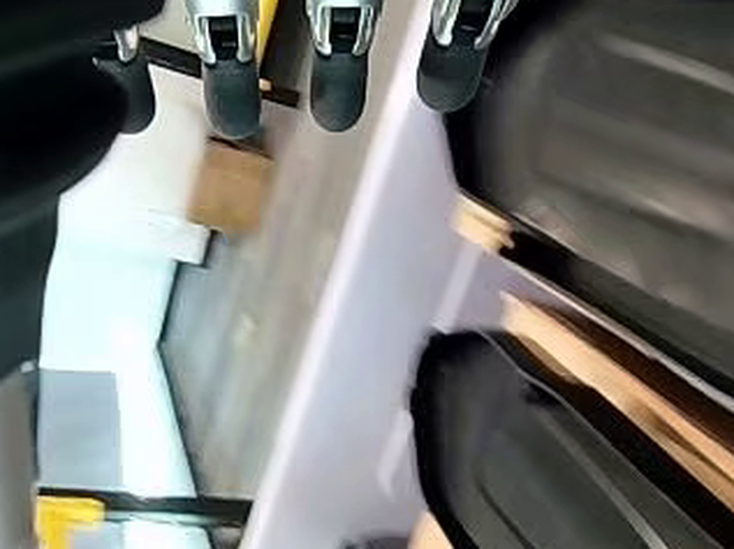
How far is the point at column 28, row 362 located from the point at column 232, row 96?
A) 21.4 cm B) 7.4 cm C) 12.6 cm
Answer: C
What's the camera depth reading for the point at column 28, row 362?
A) 1.6 cm B) 6.8 cm C) 14.0 cm D) 3.3 cm
Answer: B
Which is nearer to us in this shot, the point at column 232, row 96 or the point at column 42, row 216?
A) the point at column 42, row 216 B) the point at column 232, row 96
Answer: A
Report the depth value at the point at column 431, row 70.
A) 1.9 cm B) 4.0 cm C) 17.9 cm D) 8.4 cm
Answer: C
What's the distance between the point at column 431, row 70 and the point at column 42, row 216?
A) 26.1 cm B) 13.3 cm C) 6.8 cm
Answer: B
